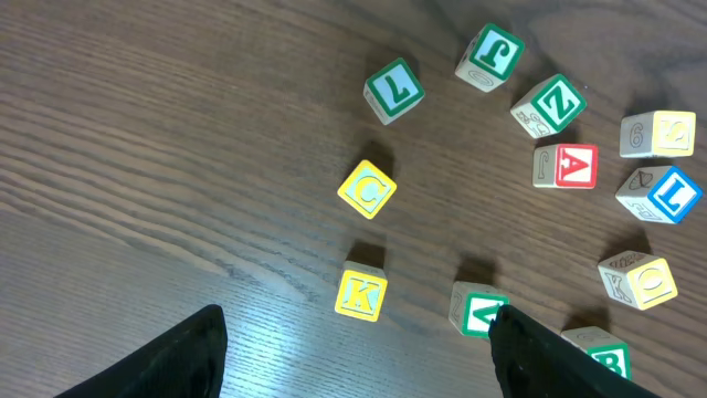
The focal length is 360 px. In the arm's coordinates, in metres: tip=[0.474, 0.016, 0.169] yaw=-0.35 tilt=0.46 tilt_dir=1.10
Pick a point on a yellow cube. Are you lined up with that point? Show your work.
Yellow cube: pixel (367, 189)
Going straight down, the gripper lands at: (341, 244)
Gap right in the picture ≈ 0.016 m
Gap up in the picture ≈ 0.041 m
Picture right, in the arm's axes = (cos(yaw), sin(yaw)) = (cos(-0.35), sin(-0.35)) = (0.939, -0.343)
Picture up, in the arm's axes = (-sin(yaw), cos(yaw)) = (0.343, 0.939)
Move = gap right * picture right + gap up * picture up = 0.016 * (0.939, -0.343) + 0.041 * (0.343, 0.939) = (0.029, 0.033) m
Target = tip + move = (0.474, 0.016) + (0.029, 0.033) = (0.503, 0.049) m
Length of the move = sqrt(0.029^2 + 0.033^2) = 0.044 m
Lined up (within 0.02 m)? 0.044 >= 0.02, so no
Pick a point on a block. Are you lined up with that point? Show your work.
Block: pixel (658, 194)
Going straight down, the gripper lands at: (341, 244)
Gap right in the picture ≈ 0.221 m
Gap up in the picture ≈ 0.040 m
Picture right, in the arm's axes = (cos(yaw), sin(yaw)) = (cos(-0.35), sin(-0.35)) = (0.939, -0.343)
Picture up, in the arm's axes = (-sin(yaw), cos(yaw)) = (0.343, 0.939)
Move = gap right * picture right + gap up * picture up = 0.221 * (0.939, -0.343) + 0.040 * (0.343, 0.939) = (0.221, -0.038) m
Target = tip + move = (0.474, 0.016) + (0.221, -0.038) = (0.695, -0.022) m
Length of the move = sqrt(0.221^2 + (-0.038)^2) = 0.224 m
Lined up (within 0.02 m)? 0.224 >= 0.02, so no
